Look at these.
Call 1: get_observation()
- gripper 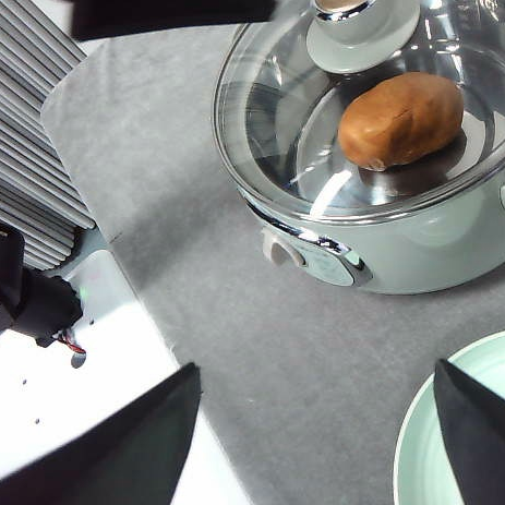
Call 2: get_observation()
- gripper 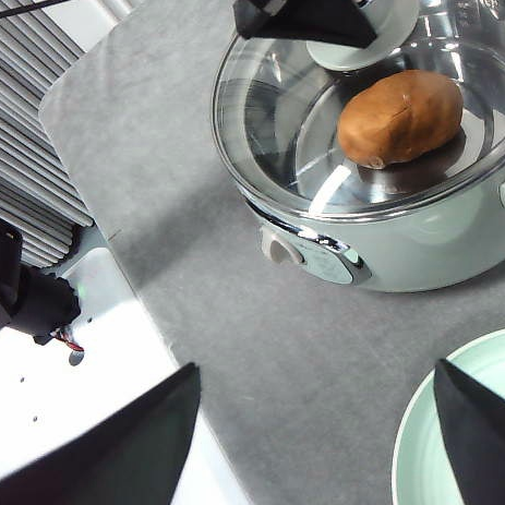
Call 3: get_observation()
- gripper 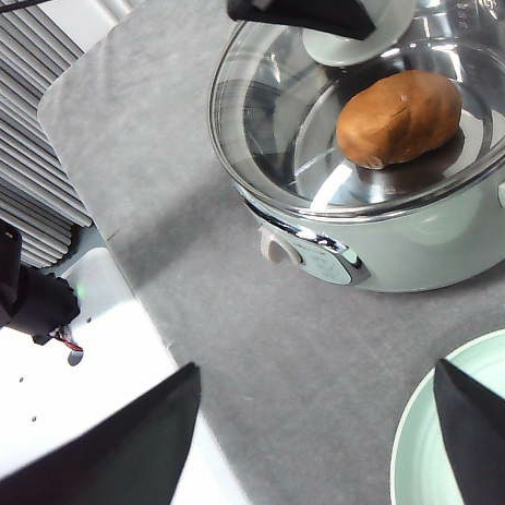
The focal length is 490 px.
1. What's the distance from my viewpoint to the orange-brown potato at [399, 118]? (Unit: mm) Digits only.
343
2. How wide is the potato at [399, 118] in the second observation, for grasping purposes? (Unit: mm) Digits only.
63
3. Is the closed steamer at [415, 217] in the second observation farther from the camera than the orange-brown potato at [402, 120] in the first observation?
No.
